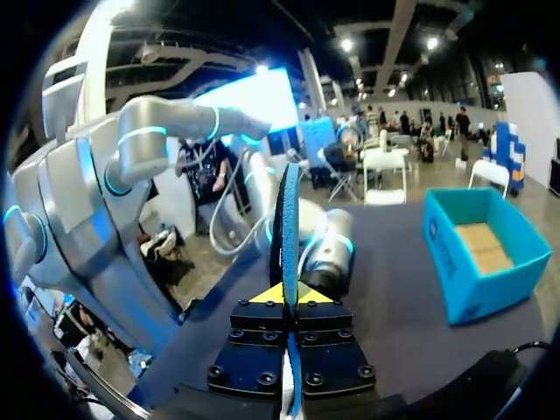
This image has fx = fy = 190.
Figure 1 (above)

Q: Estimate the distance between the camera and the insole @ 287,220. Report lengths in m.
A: From the viewpoint of this photo, the insole @ 287,220 is 0.09 m away.
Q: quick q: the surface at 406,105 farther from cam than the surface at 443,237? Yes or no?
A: Yes
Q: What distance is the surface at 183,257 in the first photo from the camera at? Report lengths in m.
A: Relative to the camera, the surface at 183,257 in the first photo sits at a depth of 2.07 m.
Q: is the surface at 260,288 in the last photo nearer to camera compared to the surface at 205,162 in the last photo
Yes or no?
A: Yes
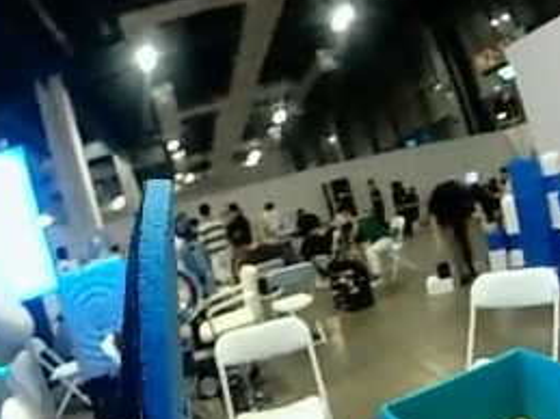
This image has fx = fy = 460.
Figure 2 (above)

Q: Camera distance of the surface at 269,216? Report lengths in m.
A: The surface at 269,216 sits 6.41 m from the camera.
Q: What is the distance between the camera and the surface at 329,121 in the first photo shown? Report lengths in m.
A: The distance from the camera to the surface at 329,121 in the first photo shown is 2.76 m.
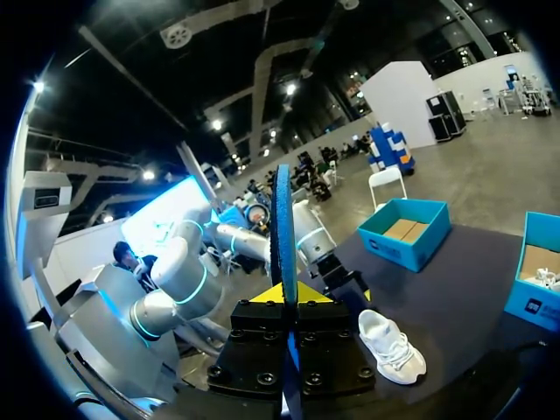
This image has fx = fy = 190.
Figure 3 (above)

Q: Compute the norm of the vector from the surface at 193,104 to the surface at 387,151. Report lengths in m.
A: Measured point to point, the surface at 193,104 and the surface at 387,151 are 5.45 m apart.
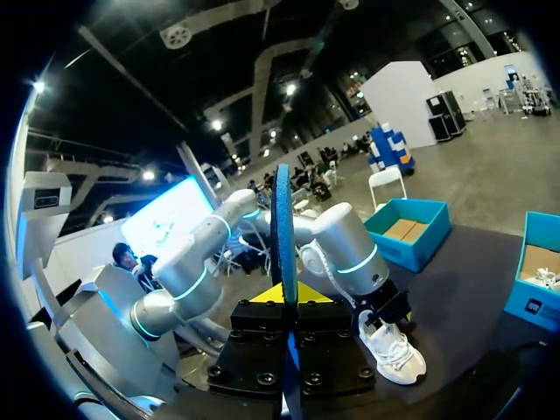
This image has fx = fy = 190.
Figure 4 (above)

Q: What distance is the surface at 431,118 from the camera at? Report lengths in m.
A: In this image, the depth of the surface at 431,118 is roughly 3.86 m.
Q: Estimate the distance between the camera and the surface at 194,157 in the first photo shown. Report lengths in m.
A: The surface at 194,157 in the first photo shown appears at a camera distance of 1.55 m.
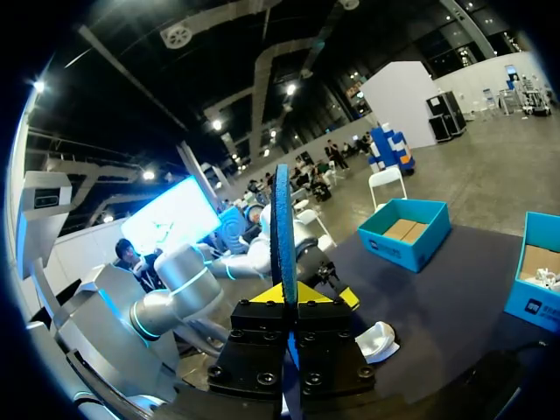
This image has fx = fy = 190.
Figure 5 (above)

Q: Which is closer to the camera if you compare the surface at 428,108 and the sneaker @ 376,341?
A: In this photo, of the surface at 428,108 and the sneaker @ 376,341, the one closer to the camera is the sneaker @ 376,341.
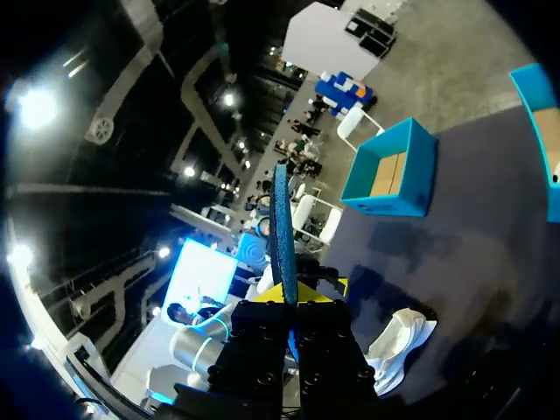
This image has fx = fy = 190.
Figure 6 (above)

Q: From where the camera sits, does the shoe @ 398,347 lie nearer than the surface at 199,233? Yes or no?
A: Yes
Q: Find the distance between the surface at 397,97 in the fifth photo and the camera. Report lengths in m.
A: Seen from the camera, the surface at 397,97 in the fifth photo lies at a depth of 4.36 m.
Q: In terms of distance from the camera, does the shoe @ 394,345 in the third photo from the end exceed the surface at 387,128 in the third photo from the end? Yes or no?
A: No
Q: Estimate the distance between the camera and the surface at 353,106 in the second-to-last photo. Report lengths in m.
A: The surface at 353,106 in the second-to-last photo is at a depth of 6.12 m.
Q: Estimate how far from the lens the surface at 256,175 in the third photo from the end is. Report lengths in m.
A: The surface at 256,175 in the third photo from the end appears at a camera distance of 6.63 m.
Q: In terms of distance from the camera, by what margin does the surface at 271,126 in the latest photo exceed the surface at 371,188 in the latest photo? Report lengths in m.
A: Seen from the camera, the surface at 271,126 in the latest photo lies further off than the surface at 371,188 in the latest photo by about 6.05 m.
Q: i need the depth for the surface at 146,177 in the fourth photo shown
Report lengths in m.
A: The distance between the camera and the surface at 146,177 in the fourth photo shown comes out to 4.69 m.
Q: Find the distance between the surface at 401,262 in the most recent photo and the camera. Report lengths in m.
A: The surface at 401,262 in the most recent photo sits 0.49 m from the camera.
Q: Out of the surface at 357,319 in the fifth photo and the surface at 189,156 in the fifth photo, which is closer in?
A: For the surface at 357,319 in the fifth photo versus the surface at 189,156 in the fifth photo, closer to the camera is the surface at 357,319 in the fifth photo.
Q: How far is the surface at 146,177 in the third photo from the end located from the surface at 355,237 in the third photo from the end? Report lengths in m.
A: Measured in 3D, the distance from the surface at 146,177 in the third photo from the end to the surface at 355,237 in the third photo from the end is 6.78 m.
